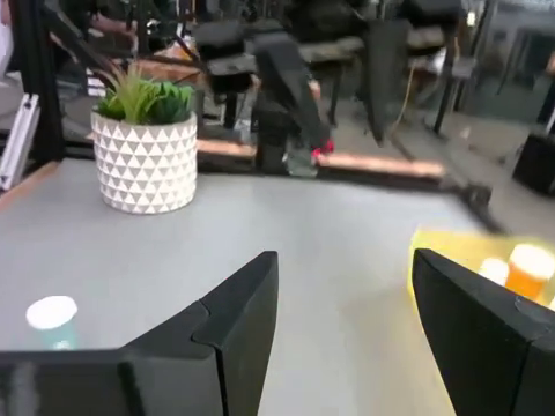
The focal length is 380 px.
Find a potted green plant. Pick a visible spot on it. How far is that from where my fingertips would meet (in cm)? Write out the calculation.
Where the fingertips would meet: at (353, 269), depth ≈ 10.9 cm
Potted green plant: at (143, 120), depth ≈ 47.0 cm
Forward = object depth − fingertip depth = 47.0 − 10.9 = 36.1 cm
Right of the fingertips ≈ -22.8 cm
Down from the fingertips ≈ -12.5 cm
Straight-line distance = √(forward² + right² + down²) = √(36.1² + (-22.8)² + (-12.5)²) = 44.5 cm
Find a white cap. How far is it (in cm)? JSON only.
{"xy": [54, 310], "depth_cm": 26.3}
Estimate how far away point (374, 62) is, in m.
0.222
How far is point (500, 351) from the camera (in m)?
0.069
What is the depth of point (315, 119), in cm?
21.6
